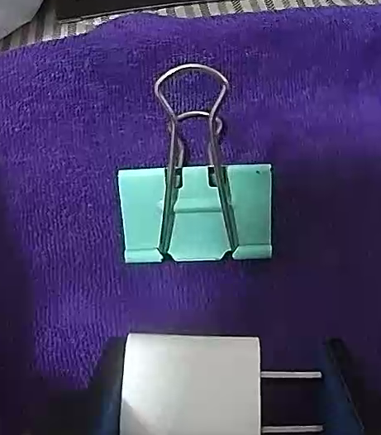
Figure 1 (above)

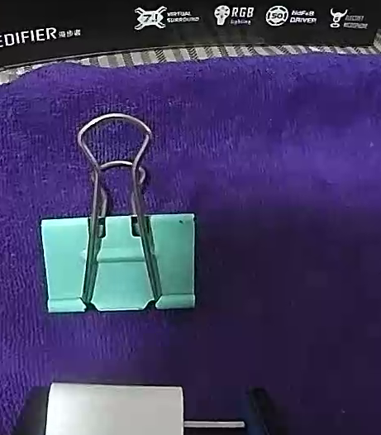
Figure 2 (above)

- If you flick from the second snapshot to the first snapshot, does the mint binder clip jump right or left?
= right
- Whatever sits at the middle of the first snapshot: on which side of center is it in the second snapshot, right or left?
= left
